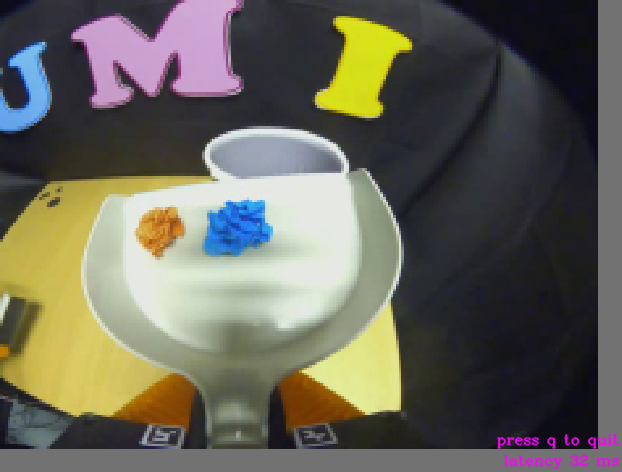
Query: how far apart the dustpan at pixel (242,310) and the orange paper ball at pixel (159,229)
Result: Around 0.088 metres.
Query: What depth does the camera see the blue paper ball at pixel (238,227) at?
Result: Around 0.164 metres.
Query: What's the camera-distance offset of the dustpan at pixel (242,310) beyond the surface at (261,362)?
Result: Around 0.027 metres.
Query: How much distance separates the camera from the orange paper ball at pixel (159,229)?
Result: Around 0.159 metres.
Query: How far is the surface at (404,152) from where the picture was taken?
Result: Around 0.500 metres.
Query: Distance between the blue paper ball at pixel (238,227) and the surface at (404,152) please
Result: Around 0.470 metres.
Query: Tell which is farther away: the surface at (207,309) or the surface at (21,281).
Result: The surface at (21,281).
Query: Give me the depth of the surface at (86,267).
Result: Around 0.115 metres.
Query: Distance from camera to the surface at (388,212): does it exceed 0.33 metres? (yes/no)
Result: No.
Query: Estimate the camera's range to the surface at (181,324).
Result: Around 0.131 metres.
